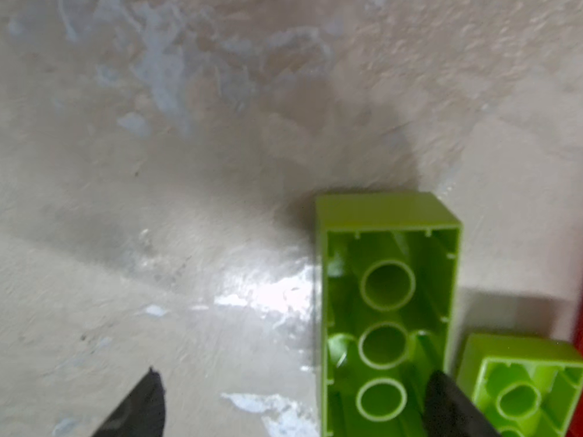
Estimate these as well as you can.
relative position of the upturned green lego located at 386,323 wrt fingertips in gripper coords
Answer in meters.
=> 0.024 m right, 0.012 m up and 0.008 m forward
